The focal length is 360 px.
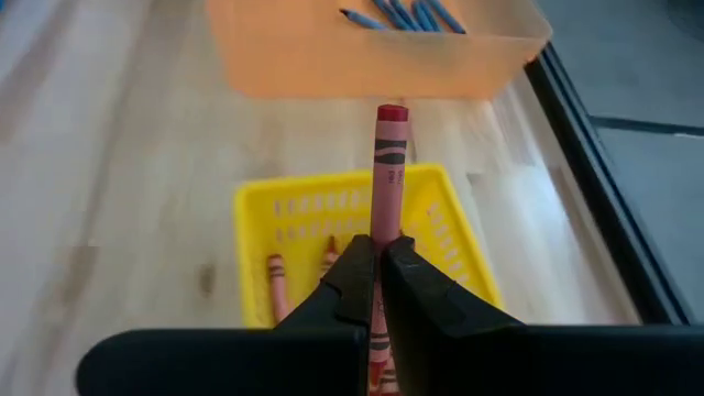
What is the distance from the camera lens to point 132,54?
27.9 centimetres

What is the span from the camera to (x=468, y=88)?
0.31 m

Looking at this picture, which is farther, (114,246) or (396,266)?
(114,246)

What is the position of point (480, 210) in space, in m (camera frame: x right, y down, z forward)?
(0.095, 0.010, 0.260)

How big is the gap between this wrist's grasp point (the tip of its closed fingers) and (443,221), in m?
0.10

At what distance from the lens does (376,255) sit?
9.4cm

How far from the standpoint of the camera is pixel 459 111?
0.31m

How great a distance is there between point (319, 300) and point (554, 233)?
248 mm

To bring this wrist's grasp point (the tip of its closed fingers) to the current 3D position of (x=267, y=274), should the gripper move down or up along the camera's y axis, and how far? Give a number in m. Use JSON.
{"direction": "down", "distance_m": 0.026}

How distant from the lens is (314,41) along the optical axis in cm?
24.0

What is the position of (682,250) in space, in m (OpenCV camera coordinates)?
(1.288, 0.207, 1.368)

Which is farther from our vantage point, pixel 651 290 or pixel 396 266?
pixel 651 290

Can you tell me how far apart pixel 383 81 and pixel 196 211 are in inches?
6.72

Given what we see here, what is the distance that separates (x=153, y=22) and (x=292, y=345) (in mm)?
353

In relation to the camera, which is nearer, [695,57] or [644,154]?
[644,154]

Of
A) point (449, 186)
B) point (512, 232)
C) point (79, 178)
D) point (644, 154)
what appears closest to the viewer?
point (449, 186)

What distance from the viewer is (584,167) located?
0.931 ft

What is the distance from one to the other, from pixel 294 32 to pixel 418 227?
0.15 metres

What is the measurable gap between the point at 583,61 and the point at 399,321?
2.35 meters

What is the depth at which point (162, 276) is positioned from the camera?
199 millimetres

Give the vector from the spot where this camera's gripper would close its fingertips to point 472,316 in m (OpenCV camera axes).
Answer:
(0.011, 0.002, -0.047)

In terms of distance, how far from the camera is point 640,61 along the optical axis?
79.48 inches

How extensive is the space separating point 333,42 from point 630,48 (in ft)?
8.45

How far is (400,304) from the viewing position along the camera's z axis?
81 millimetres

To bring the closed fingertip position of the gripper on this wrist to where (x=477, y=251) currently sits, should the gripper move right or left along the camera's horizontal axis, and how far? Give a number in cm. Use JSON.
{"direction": "right", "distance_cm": 5.3}

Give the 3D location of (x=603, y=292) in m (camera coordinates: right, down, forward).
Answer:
(0.173, 0.065, 0.242)

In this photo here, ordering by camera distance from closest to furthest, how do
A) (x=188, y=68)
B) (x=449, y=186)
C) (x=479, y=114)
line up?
(x=449, y=186) < (x=188, y=68) < (x=479, y=114)
